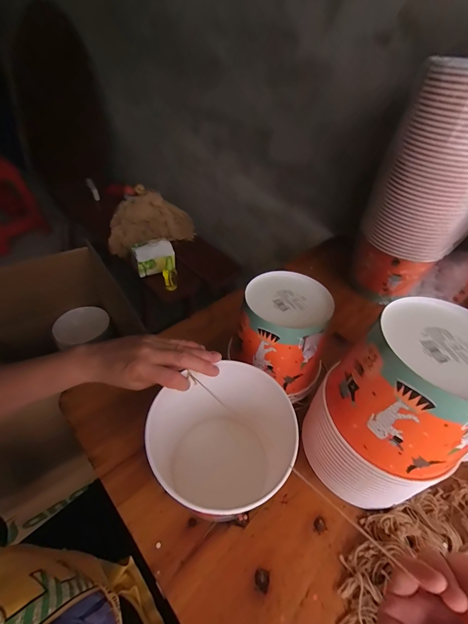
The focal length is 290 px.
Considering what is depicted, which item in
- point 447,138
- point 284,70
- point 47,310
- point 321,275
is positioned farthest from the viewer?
point 284,70

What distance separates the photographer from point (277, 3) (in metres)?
0.972

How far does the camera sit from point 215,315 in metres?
0.608

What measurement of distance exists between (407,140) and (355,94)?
345 millimetres

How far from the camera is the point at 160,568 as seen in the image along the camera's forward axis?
328mm

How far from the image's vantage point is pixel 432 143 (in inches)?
18.02

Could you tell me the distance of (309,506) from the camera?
38.1 cm

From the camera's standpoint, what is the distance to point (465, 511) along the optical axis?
14.81 inches

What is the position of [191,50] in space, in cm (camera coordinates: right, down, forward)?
(-14.7, -91.2, 101.0)

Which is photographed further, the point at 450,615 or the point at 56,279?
the point at 56,279

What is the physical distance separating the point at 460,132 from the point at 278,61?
3.236ft

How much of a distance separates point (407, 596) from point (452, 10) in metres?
0.914

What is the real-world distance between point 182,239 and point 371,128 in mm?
729

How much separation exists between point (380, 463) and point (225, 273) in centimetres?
85.8

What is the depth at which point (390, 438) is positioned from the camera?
286mm

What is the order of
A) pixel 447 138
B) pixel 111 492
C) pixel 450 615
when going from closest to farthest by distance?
pixel 450 615
pixel 111 492
pixel 447 138

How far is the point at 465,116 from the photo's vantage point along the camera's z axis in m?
0.417

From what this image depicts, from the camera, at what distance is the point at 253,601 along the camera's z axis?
0.314 meters

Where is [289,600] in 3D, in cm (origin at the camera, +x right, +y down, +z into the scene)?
(6.1, 31.4, 31.6)

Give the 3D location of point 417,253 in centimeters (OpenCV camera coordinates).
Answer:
(36.0, -11.4, 57.0)

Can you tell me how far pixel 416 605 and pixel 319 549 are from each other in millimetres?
157

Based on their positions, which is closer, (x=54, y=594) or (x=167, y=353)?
(x=54, y=594)

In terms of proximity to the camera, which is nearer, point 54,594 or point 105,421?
point 54,594
